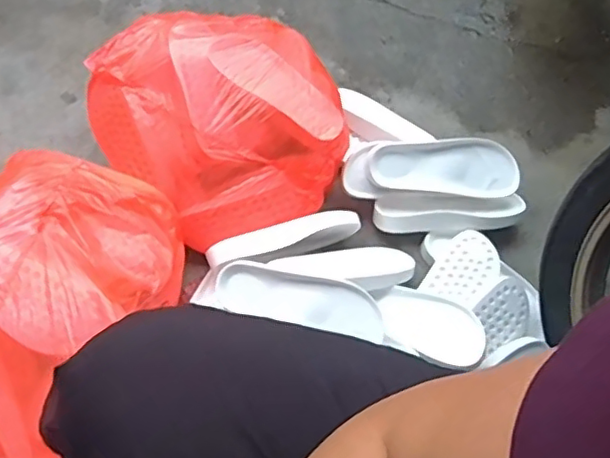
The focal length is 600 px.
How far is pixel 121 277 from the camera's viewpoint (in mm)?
802

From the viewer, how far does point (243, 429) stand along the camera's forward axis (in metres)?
0.401

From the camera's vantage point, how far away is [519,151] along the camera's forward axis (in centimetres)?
108.5

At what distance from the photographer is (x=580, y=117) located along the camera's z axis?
115.2 centimetres

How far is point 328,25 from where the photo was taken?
4.002 feet

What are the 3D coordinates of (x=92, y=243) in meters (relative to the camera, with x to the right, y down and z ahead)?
(-0.288, 0.020, 0.809)

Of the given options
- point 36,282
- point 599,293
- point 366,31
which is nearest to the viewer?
point 36,282

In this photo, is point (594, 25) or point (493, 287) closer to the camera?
point (493, 287)

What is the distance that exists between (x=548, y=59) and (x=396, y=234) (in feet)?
1.751

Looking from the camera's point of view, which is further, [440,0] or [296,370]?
[440,0]

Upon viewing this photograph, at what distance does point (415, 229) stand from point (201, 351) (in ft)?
2.053

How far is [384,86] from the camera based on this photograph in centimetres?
117.1

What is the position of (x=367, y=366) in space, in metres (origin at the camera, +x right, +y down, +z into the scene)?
(0.049, 0.108, 0.467)

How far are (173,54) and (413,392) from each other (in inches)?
28.51

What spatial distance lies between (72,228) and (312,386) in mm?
505

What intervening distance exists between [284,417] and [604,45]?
1.129 metres

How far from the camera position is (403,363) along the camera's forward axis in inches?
19.11

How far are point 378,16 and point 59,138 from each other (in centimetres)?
67.2

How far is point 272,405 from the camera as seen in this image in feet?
1.356

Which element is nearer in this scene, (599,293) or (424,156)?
(599,293)

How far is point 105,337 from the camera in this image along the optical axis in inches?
17.15

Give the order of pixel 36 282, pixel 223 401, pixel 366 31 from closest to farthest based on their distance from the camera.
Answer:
pixel 223 401 → pixel 36 282 → pixel 366 31

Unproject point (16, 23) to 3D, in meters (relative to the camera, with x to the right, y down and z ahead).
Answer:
(-0.583, -0.415, 1.204)
